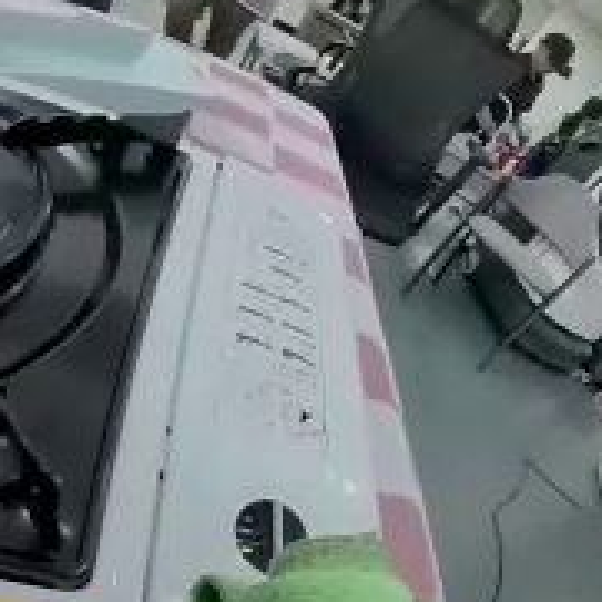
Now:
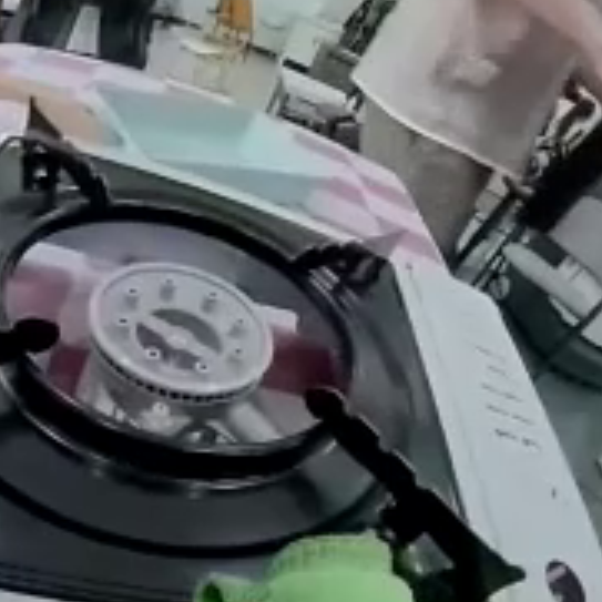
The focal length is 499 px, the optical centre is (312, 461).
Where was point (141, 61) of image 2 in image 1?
[103, 3]
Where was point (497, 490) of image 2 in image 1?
[196, 400]
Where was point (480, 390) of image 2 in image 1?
[240, 289]
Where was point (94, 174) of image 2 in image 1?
out of view
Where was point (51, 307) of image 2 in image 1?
out of view
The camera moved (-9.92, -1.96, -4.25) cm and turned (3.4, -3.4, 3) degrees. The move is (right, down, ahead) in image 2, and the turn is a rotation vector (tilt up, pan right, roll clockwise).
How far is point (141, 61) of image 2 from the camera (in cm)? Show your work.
Same point in image 1: (103, 3)
Lens distortion: too large to triangulate
Depth by eye ~ 141.1 cm
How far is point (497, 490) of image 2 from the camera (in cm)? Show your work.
Same point in image 1: (196, 400)
Lens distortion: small
Corrected for the turn = (196, 400) rotated by (-3.4, 3.4, -3) degrees = (225, 436)
Parallax in x = 225 - 497 = -272 px
Pixels from centre = 225 - 312 = -87 px
Depth = (focal length * move right - pixels from centre * move ahead) / parallax = (499 * (-9.92) - (-87) * (-4.25)) / (-272) = (-4950.08 - 369.75) / (-272) = -5319.83 / (-272) = 19.6 cm
